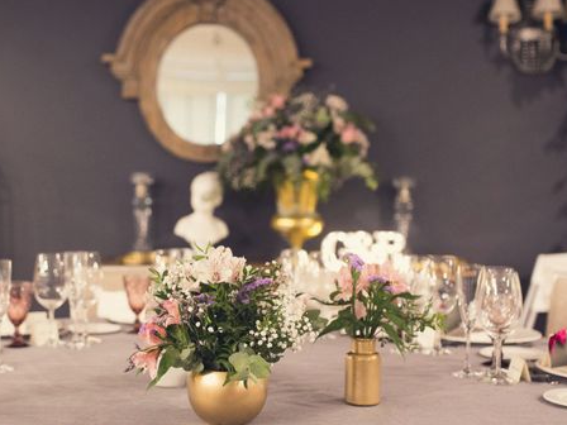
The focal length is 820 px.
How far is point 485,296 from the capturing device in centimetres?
169

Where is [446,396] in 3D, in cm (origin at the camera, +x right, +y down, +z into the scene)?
(31, 35, 158)

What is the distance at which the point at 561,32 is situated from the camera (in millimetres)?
4947

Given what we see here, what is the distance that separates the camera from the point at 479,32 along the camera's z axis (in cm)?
494

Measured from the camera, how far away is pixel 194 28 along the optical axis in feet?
15.8

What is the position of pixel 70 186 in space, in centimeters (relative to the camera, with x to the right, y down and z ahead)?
(-127, -16, 485)

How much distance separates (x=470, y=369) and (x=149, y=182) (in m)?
3.19

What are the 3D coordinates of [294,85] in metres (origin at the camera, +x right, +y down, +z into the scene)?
(0.06, -0.73, 4.80)

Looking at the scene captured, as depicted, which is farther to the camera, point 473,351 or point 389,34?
point 389,34

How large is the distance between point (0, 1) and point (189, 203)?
5.35 ft

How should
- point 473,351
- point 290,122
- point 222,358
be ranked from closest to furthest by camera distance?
point 222,358
point 473,351
point 290,122

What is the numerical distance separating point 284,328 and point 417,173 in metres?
3.69

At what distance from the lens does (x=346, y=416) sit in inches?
55.8

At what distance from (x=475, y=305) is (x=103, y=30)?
3.67 m

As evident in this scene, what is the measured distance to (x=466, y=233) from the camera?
4.95 m

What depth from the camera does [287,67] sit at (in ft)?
15.6

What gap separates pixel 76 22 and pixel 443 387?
3833 millimetres

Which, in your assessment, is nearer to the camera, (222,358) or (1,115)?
(222,358)

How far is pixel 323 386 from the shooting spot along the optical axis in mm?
1653

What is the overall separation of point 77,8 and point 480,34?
237 cm

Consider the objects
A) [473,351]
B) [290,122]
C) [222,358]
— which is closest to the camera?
[222,358]

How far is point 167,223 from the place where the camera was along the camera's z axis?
483cm

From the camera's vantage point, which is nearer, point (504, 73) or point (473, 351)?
point (473, 351)
